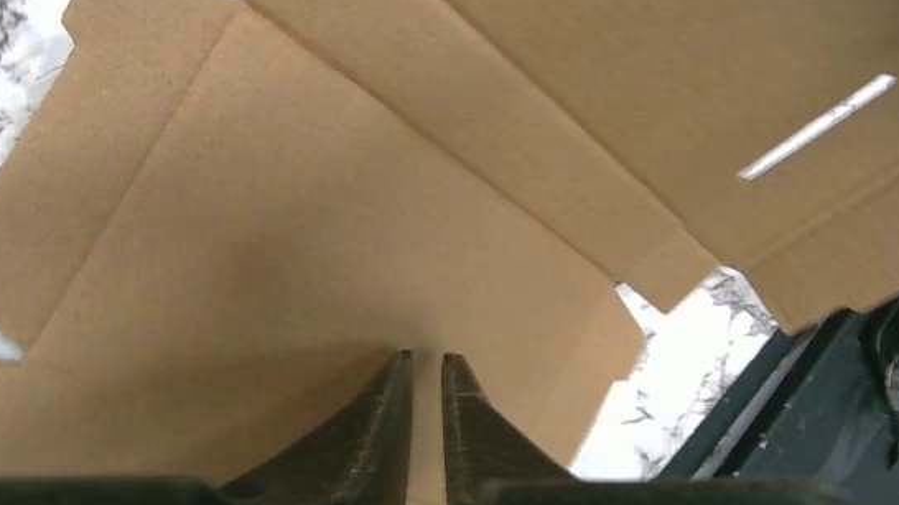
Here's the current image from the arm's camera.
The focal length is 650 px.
Measured sideways from the fingers, the position of the cardboard at x=476, y=104 is 0.5 inches to the right.
The remaining forward travel before the fingers are even with the cardboard at x=476, y=104 is 2.0 inches.
